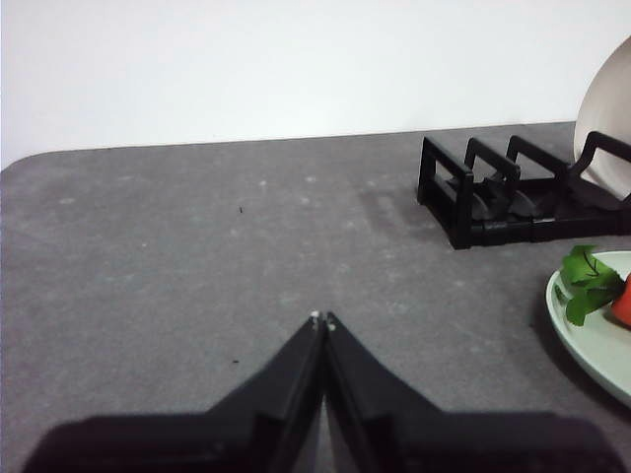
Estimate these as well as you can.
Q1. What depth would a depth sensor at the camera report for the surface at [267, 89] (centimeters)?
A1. 73.5

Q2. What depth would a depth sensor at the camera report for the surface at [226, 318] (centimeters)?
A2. 35.1

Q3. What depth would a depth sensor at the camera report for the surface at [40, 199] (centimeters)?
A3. 55.5

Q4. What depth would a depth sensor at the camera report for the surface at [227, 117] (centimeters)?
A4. 74.6

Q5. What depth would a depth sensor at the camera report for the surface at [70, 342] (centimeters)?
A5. 32.9

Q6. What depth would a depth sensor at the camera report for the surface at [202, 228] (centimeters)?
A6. 48.6

